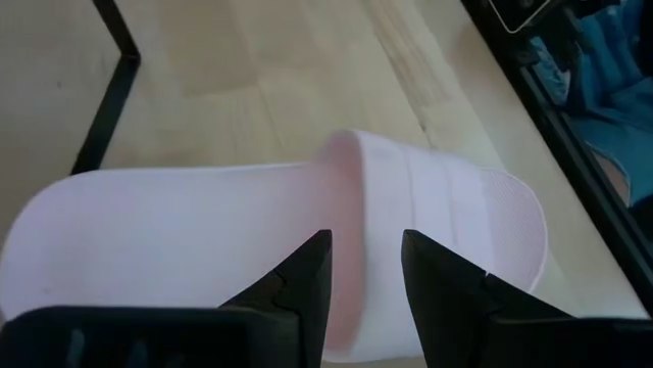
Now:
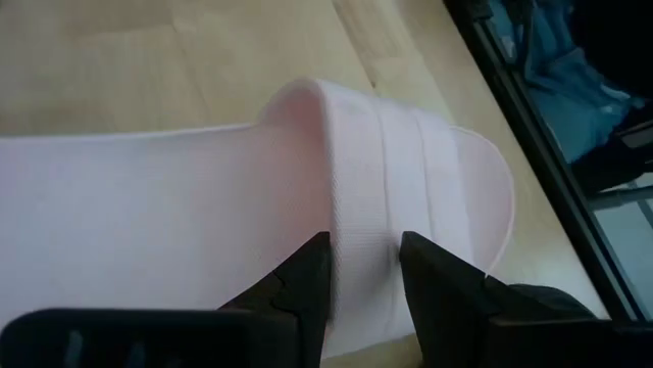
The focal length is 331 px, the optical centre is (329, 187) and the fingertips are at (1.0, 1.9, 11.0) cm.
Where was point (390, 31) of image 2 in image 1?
[440, 81]
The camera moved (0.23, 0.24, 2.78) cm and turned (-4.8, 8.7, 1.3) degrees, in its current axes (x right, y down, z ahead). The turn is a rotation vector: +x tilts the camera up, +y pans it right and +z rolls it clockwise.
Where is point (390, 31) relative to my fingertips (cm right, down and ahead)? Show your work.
Same point in image 1: (440, 81)
Lens distortion: small
Without the rotation = (440, 81) rotated by (4.8, -8.7, -1.3) degrees = (386, 52)
Parallax in y = 52 - 31 = 21 px
Pixels from centre = 52 - 187 = -135 px
Depth = (focal length * move down - pixels from centre * move ahead) / parallax = (331 * 0.24 - (-135) * 2.78) / 21 = (79.44 - (-375.3)) / 21 = 454.74 / 21 = 21.7 cm
Right of the camera = (x - centre x) * depth / focal length = (390 - 329) * 21.7 / 331 = 4.0 cm
Down from the camera = (y - centre y) * depth / focal length = (31 - 187) * 21.7 / 331 = -10.2 cm
From the fingertips = (right, down, depth) - fingertips = (4.0, -10.2, 21.7) - (1.0, 1.9, 11.0) = (3.0, -12.1, 10.7) cm
Between the fingers? no
